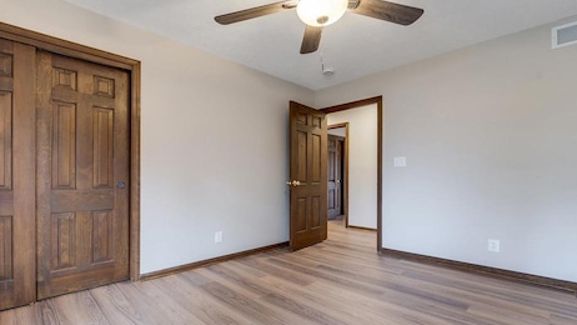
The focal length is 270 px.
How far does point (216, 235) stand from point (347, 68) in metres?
2.72

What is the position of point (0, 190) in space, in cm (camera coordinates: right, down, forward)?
(-215, 21, 184)

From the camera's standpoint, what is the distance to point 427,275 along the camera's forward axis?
2.94 m

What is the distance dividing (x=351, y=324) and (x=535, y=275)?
7.06 feet

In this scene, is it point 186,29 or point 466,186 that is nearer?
point 186,29

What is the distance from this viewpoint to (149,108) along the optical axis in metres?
2.62

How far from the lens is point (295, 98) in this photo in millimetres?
4338

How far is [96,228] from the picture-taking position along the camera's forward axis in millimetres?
2307

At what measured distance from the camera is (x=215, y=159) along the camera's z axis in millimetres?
3177

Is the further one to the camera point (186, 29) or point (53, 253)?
point (186, 29)

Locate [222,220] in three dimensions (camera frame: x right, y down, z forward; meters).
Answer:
(-0.82, 0.72, 3.24)

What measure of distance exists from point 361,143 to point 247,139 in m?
3.03

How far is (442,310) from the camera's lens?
7.03 feet

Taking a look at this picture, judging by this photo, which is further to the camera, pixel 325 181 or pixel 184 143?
pixel 325 181

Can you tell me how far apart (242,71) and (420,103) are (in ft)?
7.41

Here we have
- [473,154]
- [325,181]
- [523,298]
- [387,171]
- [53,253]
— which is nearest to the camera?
[53,253]

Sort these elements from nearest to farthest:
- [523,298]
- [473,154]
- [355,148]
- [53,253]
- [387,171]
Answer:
[53,253], [523,298], [473,154], [387,171], [355,148]

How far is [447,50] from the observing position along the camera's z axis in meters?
3.39

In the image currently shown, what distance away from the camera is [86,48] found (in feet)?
7.46

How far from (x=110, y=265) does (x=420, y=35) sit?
3.77 meters

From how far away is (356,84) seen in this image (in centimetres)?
420

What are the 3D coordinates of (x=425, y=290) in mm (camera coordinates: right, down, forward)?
(1221, 1174, 2534)

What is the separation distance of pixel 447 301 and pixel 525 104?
2099 millimetres
